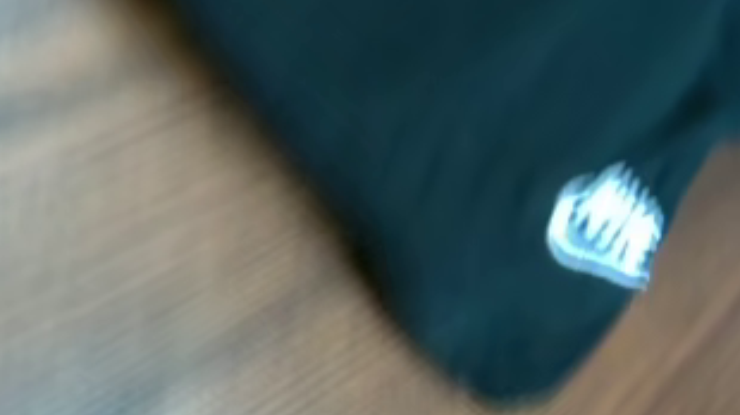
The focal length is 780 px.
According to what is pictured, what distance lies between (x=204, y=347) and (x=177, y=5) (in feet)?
0.230

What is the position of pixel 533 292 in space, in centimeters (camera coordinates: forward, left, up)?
(21.9, -4.3, -2.3)

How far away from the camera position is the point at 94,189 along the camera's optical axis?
14.0 centimetres

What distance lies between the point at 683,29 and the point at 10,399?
0.210m

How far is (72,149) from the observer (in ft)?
0.448

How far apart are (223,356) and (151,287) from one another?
24 millimetres

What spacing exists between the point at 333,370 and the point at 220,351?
3.2 cm

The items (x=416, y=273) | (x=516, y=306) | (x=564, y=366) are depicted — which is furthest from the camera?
(x=564, y=366)

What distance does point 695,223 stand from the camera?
10.84 inches

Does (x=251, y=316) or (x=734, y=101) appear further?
(x=734, y=101)

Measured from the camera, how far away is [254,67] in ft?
0.507

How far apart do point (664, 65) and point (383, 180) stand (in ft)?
0.350

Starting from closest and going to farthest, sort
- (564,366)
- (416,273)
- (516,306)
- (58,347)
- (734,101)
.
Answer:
(58,347)
(416,273)
(516,306)
(564,366)
(734,101)

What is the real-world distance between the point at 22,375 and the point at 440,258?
0.102 m

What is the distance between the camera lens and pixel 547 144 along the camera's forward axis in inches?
8.39

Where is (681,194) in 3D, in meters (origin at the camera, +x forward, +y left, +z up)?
(0.265, -0.096, 0.004)

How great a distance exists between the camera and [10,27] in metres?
0.126

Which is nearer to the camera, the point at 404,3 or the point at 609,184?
the point at 404,3

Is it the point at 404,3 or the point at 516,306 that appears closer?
the point at 404,3

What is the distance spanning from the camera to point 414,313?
0.193 m

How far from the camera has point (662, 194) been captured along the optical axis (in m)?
0.253

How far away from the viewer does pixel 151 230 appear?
0.149m

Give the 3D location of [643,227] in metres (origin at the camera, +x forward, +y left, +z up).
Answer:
(0.243, -0.078, -0.006)
